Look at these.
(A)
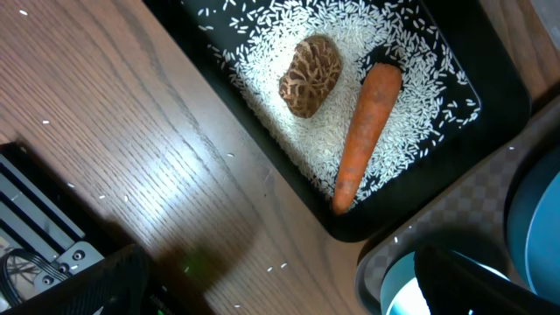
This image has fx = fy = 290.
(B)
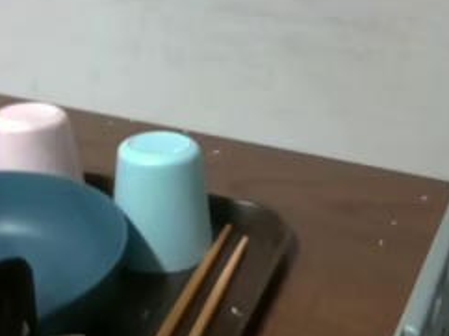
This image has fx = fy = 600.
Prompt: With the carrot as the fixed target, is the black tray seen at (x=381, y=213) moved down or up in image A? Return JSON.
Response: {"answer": "up"}

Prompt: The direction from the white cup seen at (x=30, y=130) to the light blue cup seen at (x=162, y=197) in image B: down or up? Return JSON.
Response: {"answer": "down"}

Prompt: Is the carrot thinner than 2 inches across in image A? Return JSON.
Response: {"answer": true}

